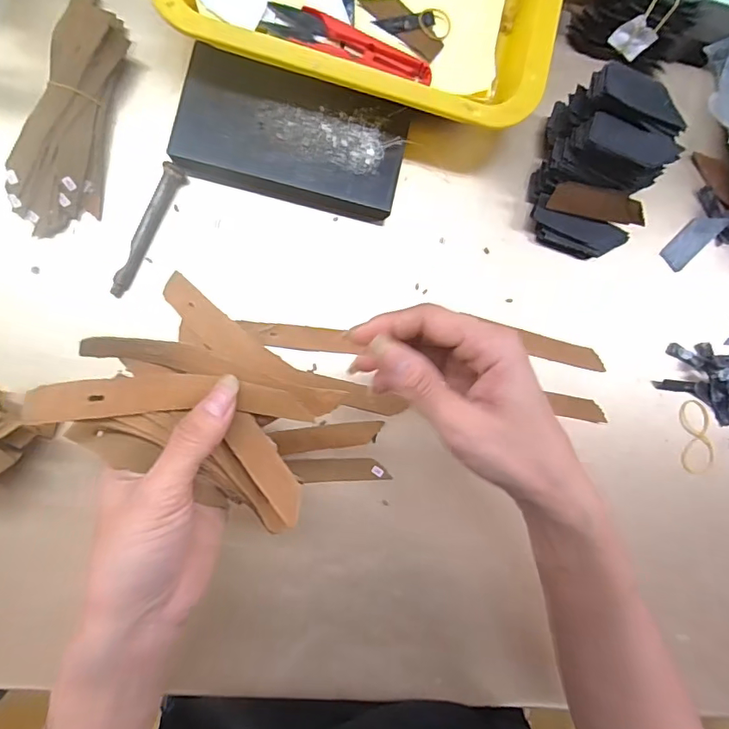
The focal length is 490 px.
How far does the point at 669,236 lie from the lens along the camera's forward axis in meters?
0.398

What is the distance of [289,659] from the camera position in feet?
1.113

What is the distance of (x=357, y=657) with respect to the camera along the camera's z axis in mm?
347

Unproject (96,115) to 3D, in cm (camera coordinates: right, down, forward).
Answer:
(-17.3, -16.1, 31.4)

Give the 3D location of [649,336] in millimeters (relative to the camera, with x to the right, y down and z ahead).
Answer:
(231, -23, 394)

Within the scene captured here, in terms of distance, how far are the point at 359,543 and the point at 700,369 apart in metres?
0.307

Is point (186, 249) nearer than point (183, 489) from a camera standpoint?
No

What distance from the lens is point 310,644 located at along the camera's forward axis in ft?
1.126

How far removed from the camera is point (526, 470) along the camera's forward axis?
0.226 meters

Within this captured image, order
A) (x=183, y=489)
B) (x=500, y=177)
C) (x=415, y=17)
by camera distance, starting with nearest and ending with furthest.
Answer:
1. (x=183, y=489)
2. (x=415, y=17)
3. (x=500, y=177)

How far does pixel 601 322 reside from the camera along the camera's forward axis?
1.281 feet

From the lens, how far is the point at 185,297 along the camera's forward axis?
0.815 feet

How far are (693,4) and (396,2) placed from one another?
0.227m

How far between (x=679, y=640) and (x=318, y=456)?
1.073 ft

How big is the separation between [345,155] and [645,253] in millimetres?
255

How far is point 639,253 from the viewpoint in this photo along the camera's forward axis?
0.394m

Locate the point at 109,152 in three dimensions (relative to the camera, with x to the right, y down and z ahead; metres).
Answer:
(-0.173, -0.143, 0.329)

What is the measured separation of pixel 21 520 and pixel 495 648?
1.134ft

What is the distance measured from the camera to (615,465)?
0.390 m

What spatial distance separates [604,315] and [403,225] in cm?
17.8

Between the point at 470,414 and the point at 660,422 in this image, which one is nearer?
the point at 470,414

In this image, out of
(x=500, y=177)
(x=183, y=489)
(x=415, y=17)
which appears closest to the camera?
(x=183, y=489)

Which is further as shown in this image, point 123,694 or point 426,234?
point 426,234
